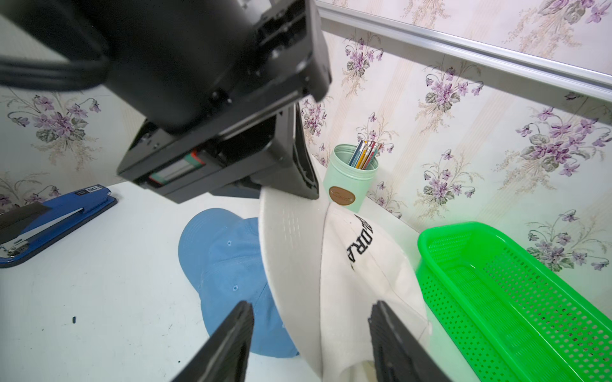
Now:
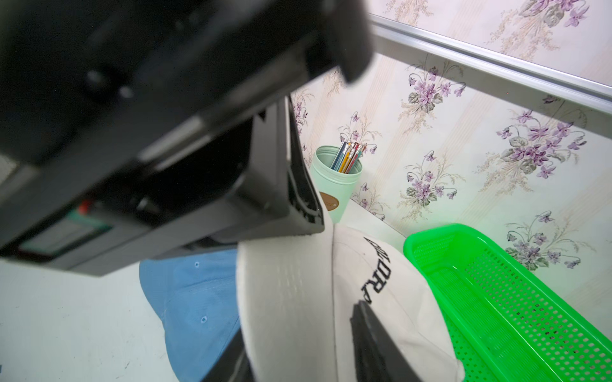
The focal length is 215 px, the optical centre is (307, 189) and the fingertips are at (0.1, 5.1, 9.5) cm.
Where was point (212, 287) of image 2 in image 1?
[241, 262]
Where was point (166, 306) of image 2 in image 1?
[203, 277]
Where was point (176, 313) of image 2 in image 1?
[212, 282]
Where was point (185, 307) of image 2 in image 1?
[220, 278]
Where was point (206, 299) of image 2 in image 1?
[237, 271]
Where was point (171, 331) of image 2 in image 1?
[207, 299]
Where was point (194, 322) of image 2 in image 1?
[227, 290]
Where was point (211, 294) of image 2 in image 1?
[241, 267]
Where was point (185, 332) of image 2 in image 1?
[219, 298]
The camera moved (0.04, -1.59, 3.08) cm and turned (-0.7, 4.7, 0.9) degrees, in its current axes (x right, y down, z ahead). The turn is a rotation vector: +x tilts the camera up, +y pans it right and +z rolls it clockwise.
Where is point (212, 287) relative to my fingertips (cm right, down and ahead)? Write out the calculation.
Same point in image 1: (241, 262)
Lens distortion: small
Corrected for the turn = (241, 262) rotated by (0.7, -4.7, -0.9) degrees = (223, 262)
Disparity in y = 262 - 287 = -25 px
Pixels from centre = 262 - 189 = 73 px
Depth = (focal length · move down - pixels from centre · move ahead) / disparity = (215 · (-1.59) - 73 · 3.08) / (-25) = (-341.85 - 224.84) / (-25) = -566.69 / (-25) = 22.7 cm
Right of the camera ≈ -10.2 cm
Down from the camera ≈ 9.7 cm
From the fingertips = (right, down, depth) - fingertips = (-10.2, 9.7, 22.7) - (0.1, 5.1, 9.5) = (-10.3, 4.6, 13.2) cm
Between the fingers? no
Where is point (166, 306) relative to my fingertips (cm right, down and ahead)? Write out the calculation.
Same point in image 1: (203, 277)
Lens distortion: small
Corrected for the turn = (203, 277) rotated by (0.7, -4.7, -0.9) degrees = (182, 280)
Disparity in y = 280 - 306 = -26 px
Pixels from centre = 280 - 189 = 91 px
Depth = (focal length · move down - pixels from centre · move ahead) / disparity = (215 · (-1.59) - 91 · 3.08) / (-26) = (-341.85 - 280.28) / (-26) = -622.13 / (-26) = 23.9 cm
Right of the camera ≈ -15.8 cm
Down from the camera ≈ 12.2 cm
From the fingertips = (right, down, depth) - fingertips = (-15.8, 12.2, 23.9) - (0.1, 5.1, 9.5) = (-15.9, 7.1, 14.4) cm
Between the fingers? no
